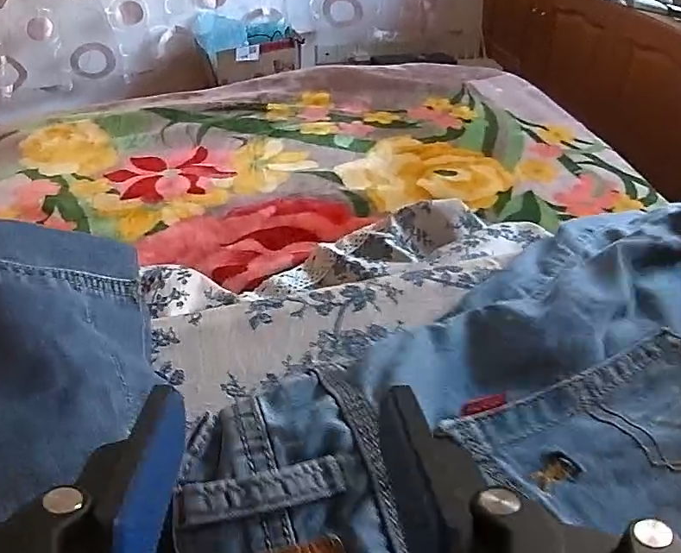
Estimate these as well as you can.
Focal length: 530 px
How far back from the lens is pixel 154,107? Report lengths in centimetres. Pixel 154,107 sits about 115.7cm away.
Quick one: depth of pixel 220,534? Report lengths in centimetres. Approximately 15.0cm.
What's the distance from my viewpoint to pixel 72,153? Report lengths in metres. Roughly 0.994m from the viewpoint.
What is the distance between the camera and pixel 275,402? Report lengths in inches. The depth is 7.5in.
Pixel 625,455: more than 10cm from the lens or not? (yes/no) Yes.
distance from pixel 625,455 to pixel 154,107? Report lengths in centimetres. I get 121.4cm.
